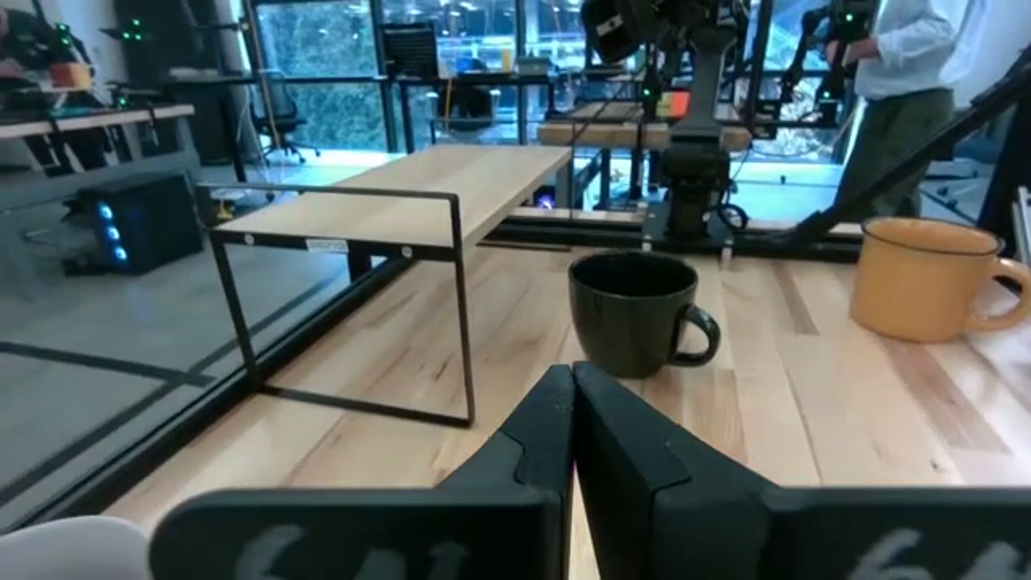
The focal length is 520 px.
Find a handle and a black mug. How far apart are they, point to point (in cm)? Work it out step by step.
Handle: at (693, 314), depth ≈ 42.7 cm
Black mug: at (632, 300), depth ≈ 40.4 cm
Gap across the image ≈ 5.6 cm
Depth gap = 42.7 - 40.4 = 2.3 cm
Total distance = √(gap across the image² + depth gap²) = √(5.6² + 2.3²) = 6.1 cm
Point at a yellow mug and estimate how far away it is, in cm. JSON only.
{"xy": [928, 258], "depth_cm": 46.9}
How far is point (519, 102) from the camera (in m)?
3.704
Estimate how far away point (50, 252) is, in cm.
322.3
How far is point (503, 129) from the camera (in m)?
3.922
